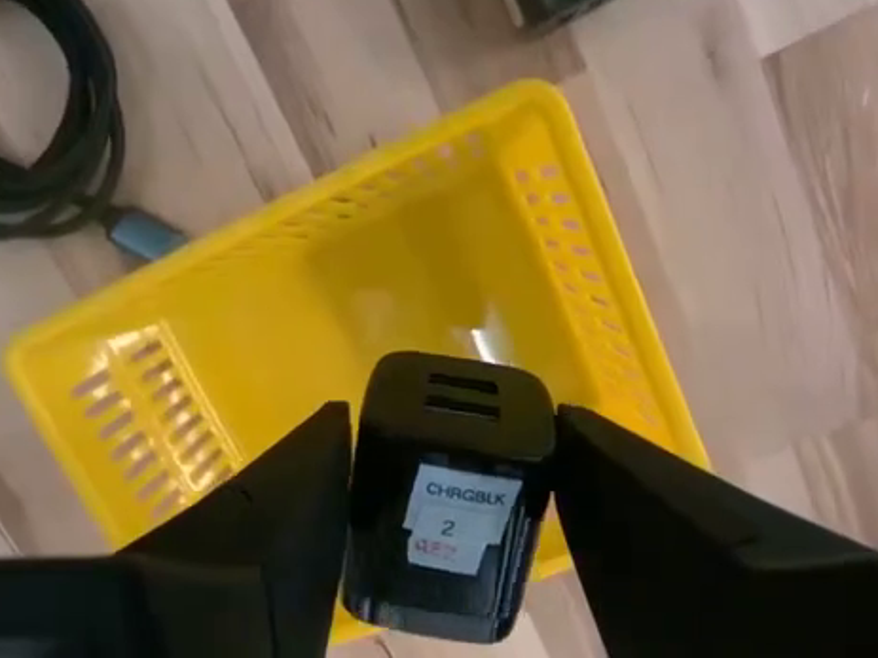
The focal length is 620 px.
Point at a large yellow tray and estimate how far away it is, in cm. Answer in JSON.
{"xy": [440, 251], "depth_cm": 19.9}
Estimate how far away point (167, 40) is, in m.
0.193
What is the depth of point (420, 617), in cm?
9.6
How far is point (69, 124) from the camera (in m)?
0.192
